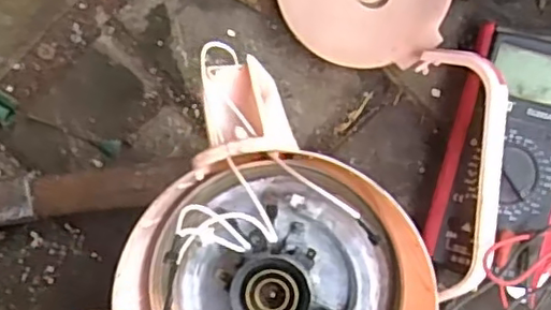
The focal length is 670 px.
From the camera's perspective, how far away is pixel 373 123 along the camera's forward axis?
51.0cm

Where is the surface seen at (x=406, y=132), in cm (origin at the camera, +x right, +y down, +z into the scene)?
(10.1, -1.7, 50.8)

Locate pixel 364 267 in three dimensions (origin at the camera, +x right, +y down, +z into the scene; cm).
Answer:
(4.3, 5.4, 32.0)

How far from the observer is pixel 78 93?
0.53 meters

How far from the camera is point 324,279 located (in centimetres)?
33.0

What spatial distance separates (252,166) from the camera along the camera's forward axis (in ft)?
1.08

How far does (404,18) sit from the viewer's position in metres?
0.47

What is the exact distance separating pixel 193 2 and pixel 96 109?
11.2cm

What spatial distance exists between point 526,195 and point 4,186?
380 mm

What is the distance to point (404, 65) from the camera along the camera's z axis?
0.48 meters

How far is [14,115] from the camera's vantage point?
0.54 meters

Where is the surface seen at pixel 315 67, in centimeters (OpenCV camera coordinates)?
(3.1, -6.6, 51.3)

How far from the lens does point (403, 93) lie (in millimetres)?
506

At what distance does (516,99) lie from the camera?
0.46 meters

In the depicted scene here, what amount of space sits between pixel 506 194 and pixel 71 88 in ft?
1.10

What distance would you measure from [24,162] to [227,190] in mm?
269

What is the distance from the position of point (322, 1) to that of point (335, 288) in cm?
23.8
